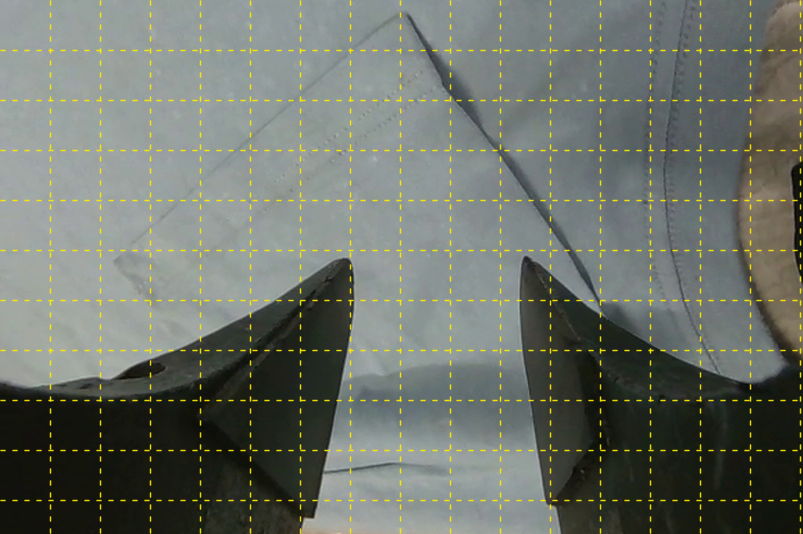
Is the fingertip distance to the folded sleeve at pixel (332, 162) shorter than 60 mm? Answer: no
